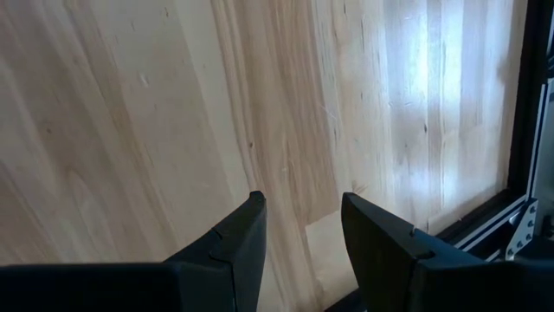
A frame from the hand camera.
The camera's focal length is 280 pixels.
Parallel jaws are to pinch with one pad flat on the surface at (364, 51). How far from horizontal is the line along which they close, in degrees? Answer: 90°
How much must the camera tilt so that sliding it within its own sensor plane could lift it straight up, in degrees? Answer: 60°
